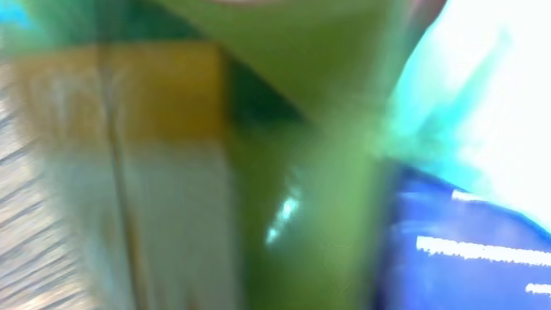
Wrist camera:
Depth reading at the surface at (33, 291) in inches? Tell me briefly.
Estimated at 4.6 inches.
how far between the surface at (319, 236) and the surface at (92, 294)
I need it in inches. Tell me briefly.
It's about 3.4 inches.
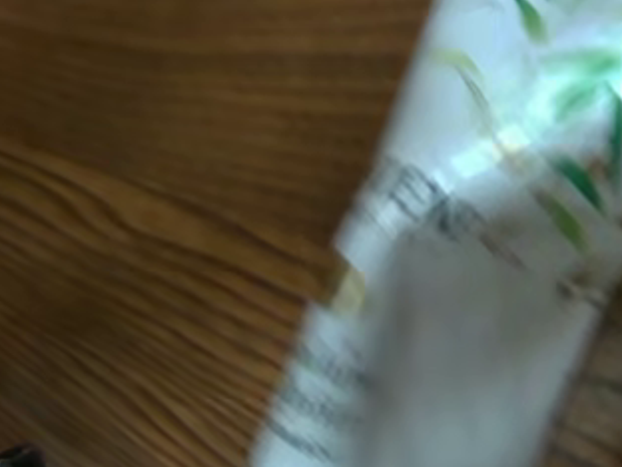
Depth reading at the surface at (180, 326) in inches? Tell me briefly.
Estimated at 7.2 inches.
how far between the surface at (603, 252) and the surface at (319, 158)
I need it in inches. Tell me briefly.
It's about 2.9 inches.
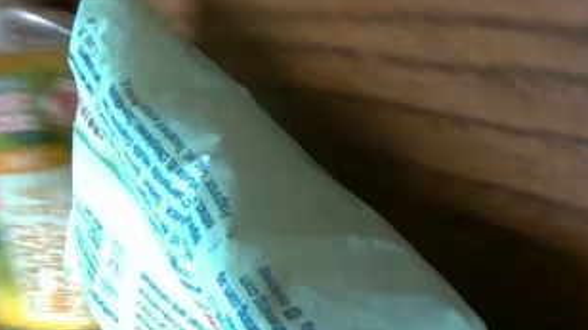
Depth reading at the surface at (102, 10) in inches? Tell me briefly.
Estimated at 4.8 inches.
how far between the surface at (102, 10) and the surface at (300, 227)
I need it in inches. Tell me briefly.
It's about 2.6 inches.
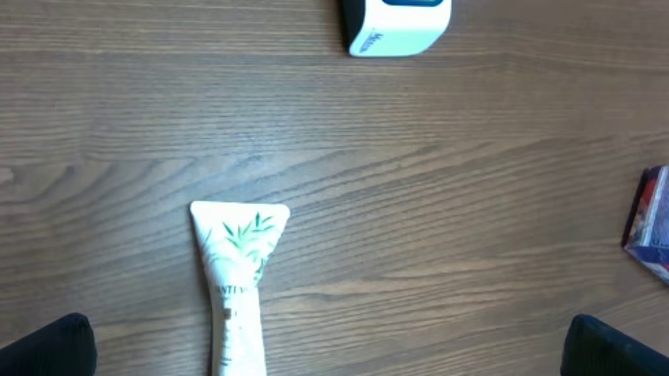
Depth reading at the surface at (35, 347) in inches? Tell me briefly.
Estimated at 3.0 inches.
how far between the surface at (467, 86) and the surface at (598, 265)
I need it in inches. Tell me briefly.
It's about 10.4 inches.
